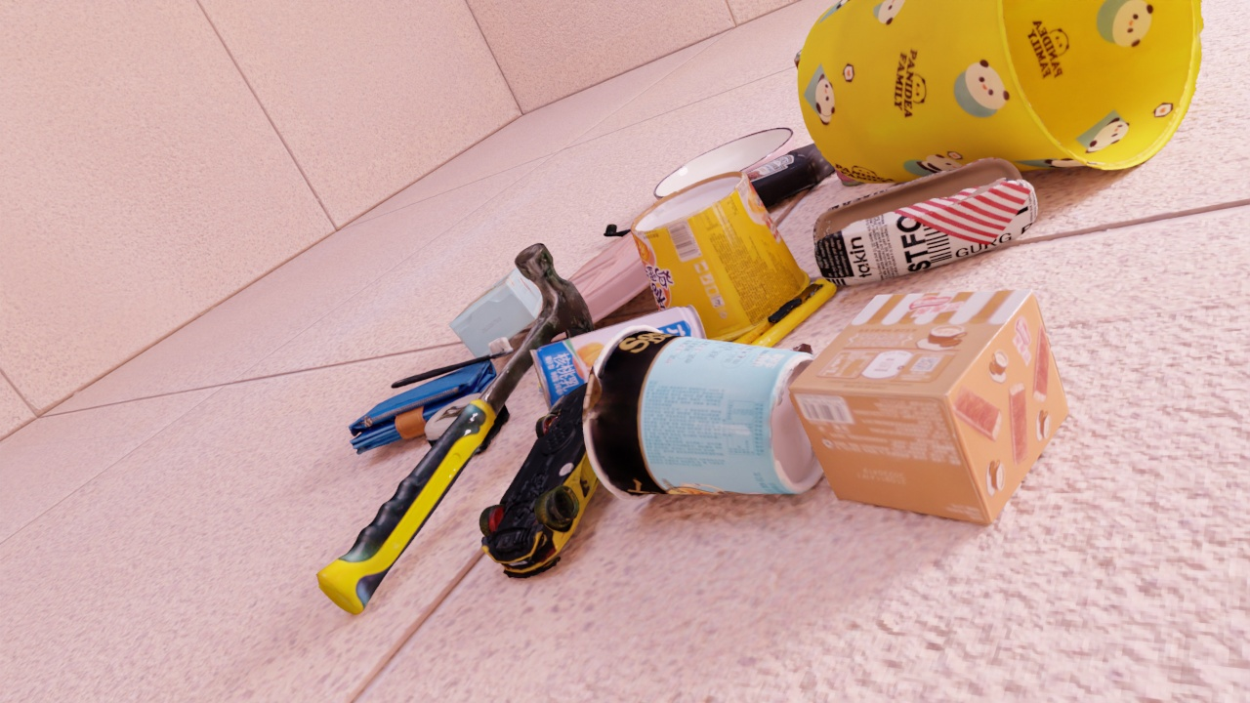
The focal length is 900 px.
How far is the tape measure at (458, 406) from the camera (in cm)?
79.4
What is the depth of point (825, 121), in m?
0.91
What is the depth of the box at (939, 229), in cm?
69.3
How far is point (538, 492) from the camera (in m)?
0.58
